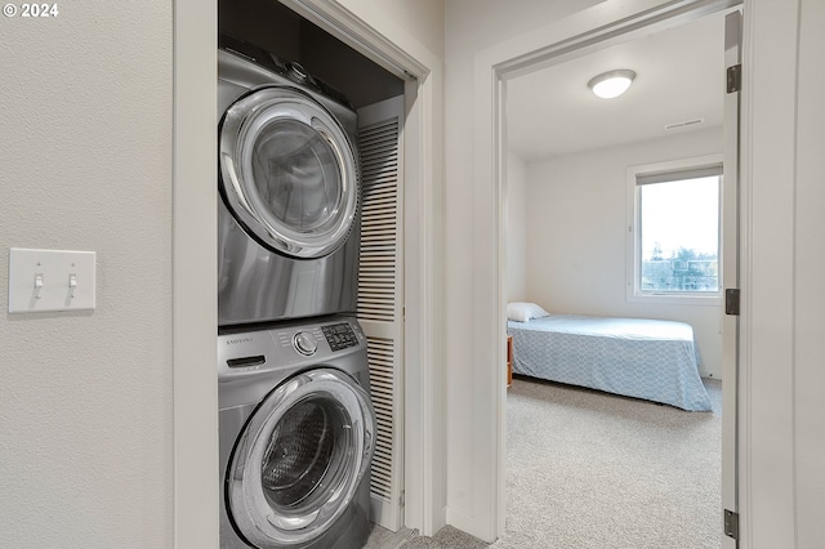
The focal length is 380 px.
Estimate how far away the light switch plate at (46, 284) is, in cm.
71.9
